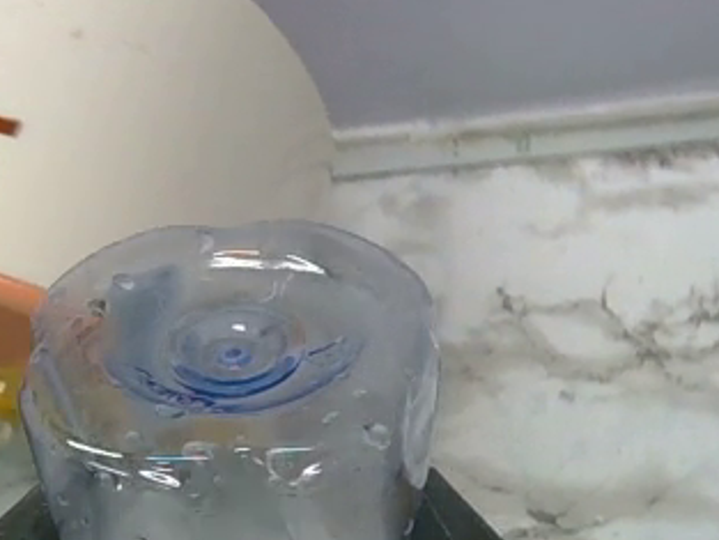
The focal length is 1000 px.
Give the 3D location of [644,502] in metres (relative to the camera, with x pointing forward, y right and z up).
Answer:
(0.445, 0.126, -0.104)

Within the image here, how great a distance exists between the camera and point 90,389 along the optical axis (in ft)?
0.395

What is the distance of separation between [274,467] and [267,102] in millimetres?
335

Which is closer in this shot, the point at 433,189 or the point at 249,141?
the point at 249,141

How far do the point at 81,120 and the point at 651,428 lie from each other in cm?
28.4

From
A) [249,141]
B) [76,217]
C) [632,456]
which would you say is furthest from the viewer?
[632,456]

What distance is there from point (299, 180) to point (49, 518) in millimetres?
351

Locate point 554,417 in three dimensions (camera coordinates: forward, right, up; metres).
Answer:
(0.480, 0.093, -0.071)

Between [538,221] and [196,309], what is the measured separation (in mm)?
424

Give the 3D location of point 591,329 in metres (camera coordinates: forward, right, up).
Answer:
(0.496, 0.113, -0.030)

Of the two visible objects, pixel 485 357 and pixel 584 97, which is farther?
pixel 584 97

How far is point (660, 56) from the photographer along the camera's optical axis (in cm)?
52.8

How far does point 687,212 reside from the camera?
510 mm

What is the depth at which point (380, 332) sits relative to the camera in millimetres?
136

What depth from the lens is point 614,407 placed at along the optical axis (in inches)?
18.55

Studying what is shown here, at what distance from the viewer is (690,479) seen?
0.442 m

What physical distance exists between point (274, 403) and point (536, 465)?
0.371 m

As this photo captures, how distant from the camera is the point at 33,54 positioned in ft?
1.209

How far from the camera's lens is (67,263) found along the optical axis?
0.339 metres

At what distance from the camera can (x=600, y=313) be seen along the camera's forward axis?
49.9cm

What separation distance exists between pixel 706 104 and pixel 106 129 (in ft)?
1.052

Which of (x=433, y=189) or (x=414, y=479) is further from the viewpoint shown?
(x=433, y=189)

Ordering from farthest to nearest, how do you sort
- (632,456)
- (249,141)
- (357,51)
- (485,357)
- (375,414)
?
(357,51) > (485,357) > (632,456) > (249,141) > (375,414)
